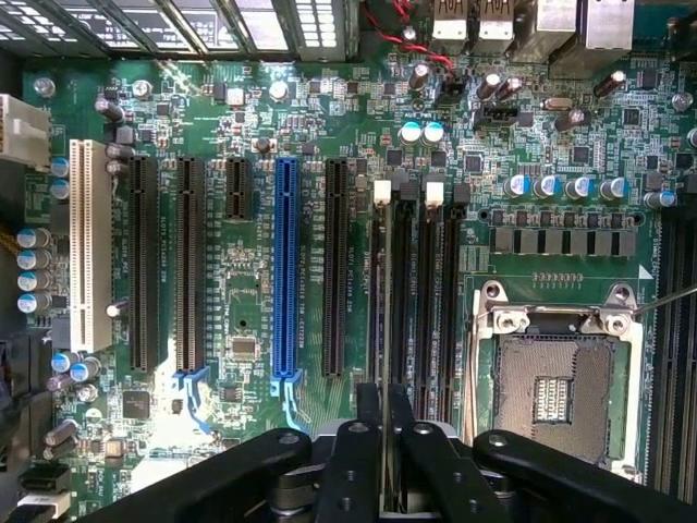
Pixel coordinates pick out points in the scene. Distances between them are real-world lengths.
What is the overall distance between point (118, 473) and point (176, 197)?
0.415 feet

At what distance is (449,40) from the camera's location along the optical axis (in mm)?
166

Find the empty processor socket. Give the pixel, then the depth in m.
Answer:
(554, 376), 0.184 m

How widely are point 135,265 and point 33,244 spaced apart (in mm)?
44

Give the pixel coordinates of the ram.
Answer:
(387,327)

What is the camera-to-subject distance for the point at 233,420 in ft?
0.620

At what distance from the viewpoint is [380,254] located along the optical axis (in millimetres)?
183

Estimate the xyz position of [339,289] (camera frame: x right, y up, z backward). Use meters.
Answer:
(-0.004, -0.009, -0.178)

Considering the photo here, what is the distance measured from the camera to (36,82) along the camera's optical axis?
0.592 ft

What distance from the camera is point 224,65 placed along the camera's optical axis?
0.595ft

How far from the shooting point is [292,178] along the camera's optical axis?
0.575ft

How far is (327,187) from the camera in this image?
175 millimetres

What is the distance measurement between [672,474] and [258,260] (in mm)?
204

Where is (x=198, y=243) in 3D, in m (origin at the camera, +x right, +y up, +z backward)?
(-0.062, 0.010, -0.179)

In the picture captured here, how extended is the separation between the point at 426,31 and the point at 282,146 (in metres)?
0.075

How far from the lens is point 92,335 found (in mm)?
172
